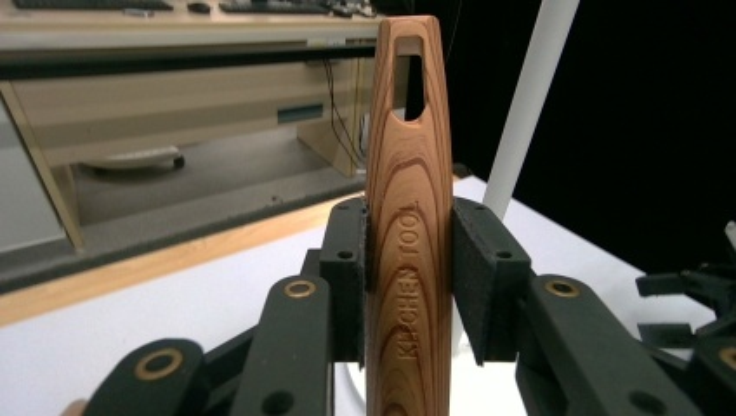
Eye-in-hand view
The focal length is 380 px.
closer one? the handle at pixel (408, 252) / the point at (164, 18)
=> The handle at pixel (408, 252) is closest.
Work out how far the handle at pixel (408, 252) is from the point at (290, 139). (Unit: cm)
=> It comes to 218.0 cm.
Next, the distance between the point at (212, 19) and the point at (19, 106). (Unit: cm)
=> ~60.2 cm
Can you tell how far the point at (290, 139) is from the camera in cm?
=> 218.6 cm or so.
